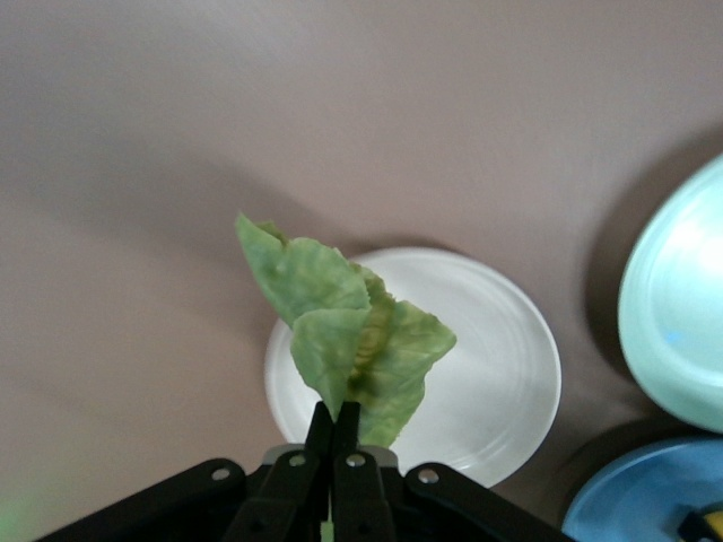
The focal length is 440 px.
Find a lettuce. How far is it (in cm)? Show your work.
Pixel: (365, 347)
Opposite edges: (254, 276), (423, 397)
Apparent span = √((423 − 254)² + (397 − 276)²) = 208 px
Actual span ≈ 7.6 cm
Distance from the camera = focal length × actual span / apparent span = 440 × 7.6 / 208 = 16.1 cm
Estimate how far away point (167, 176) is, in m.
0.289
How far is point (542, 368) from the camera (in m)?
0.287
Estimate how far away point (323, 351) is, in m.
0.144
